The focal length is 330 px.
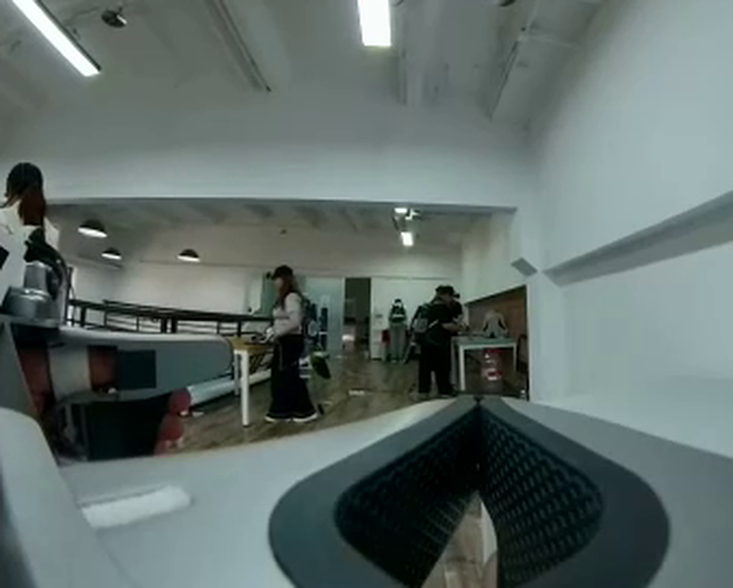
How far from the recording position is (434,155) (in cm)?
275.8

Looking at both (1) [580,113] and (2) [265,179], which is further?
(2) [265,179]

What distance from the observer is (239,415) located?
334.4cm

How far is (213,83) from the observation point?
10.456ft

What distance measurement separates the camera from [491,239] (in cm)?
441.5

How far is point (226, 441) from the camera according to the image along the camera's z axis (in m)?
2.648

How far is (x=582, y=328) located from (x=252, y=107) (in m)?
3.598

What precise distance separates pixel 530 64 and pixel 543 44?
228 millimetres

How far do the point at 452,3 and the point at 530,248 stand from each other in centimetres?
201.0

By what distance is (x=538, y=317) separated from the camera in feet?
8.261

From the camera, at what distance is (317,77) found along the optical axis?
287.6 centimetres

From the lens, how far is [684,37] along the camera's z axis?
24.70 inches

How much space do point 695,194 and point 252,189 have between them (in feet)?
10.604

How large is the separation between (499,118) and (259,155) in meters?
2.300

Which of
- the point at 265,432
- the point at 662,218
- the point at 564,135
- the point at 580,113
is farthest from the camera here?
the point at 265,432

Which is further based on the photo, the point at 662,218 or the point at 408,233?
the point at 408,233

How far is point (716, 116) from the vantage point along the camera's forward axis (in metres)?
0.584

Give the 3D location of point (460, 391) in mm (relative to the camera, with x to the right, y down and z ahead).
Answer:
(1021, 1143, 3653)

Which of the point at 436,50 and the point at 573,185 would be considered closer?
the point at 573,185

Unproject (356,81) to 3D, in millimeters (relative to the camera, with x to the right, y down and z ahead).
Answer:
(-209, -1997, 2848)

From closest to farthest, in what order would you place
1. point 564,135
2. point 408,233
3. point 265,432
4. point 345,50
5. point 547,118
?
point 564,135 < point 547,118 < point 345,50 < point 265,432 < point 408,233

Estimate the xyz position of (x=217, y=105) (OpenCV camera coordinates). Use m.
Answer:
(-1.643, -1.831, 3.159)

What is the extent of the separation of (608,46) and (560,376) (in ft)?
8.027
